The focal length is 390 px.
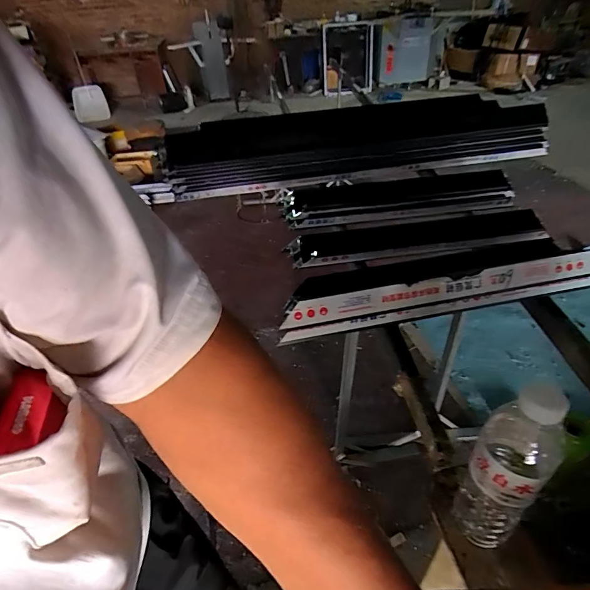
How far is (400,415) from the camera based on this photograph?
142.8 centimetres

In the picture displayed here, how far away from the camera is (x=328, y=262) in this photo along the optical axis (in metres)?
0.788

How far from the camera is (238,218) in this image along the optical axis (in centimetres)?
288.9

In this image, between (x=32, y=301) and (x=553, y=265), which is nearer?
(x=32, y=301)

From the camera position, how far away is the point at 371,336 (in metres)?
1.826

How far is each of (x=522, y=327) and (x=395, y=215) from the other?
4.144 ft

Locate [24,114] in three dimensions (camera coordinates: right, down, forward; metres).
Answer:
(-0.123, -0.082, 0.177)

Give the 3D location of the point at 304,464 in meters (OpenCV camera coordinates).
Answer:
(0.006, 0.102, 0.235)

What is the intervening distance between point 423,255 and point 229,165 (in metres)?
0.579

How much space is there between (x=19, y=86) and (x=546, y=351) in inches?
76.38

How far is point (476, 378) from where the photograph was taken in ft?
5.348

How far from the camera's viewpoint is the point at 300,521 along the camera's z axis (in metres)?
0.221

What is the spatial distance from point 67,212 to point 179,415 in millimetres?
125

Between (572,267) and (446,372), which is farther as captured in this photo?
(446,372)

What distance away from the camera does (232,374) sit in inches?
9.20

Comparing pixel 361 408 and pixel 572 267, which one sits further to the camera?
pixel 361 408

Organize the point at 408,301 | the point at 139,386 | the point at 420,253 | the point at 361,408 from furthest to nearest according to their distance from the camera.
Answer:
the point at 361,408
the point at 420,253
the point at 408,301
the point at 139,386

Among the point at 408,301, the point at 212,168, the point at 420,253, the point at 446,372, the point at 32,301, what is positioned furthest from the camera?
the point at 446,372

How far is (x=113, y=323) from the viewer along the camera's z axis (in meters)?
0.198

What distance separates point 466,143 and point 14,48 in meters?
1.164

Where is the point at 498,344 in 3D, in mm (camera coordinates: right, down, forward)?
(907, 219, 1734)

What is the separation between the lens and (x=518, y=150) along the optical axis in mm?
1161

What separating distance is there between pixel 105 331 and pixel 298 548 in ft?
0.528
